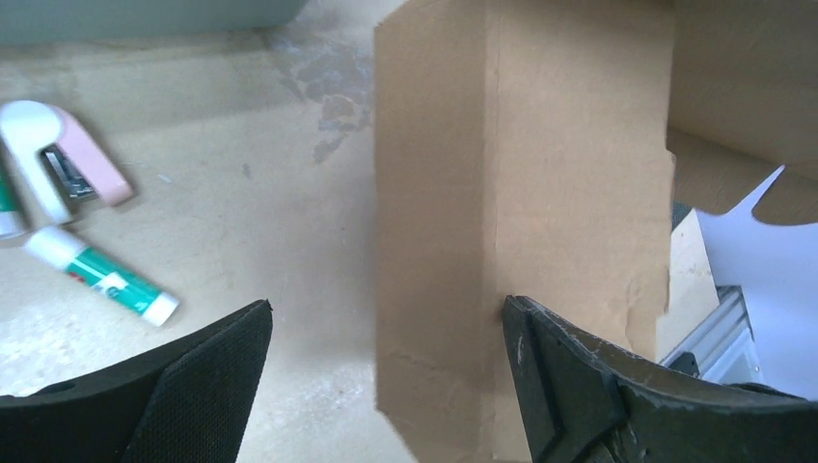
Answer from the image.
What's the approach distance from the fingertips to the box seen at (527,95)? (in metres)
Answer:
About 0.060 metres along the axis.
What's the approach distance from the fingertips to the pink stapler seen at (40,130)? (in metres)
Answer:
About 0.112 metres along the axis.
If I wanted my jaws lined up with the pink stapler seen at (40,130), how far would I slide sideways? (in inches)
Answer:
For the pink stapler seen at (40,130): 7.8 inches to the left.
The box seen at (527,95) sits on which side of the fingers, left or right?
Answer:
It's right for the box seen at (527,95).
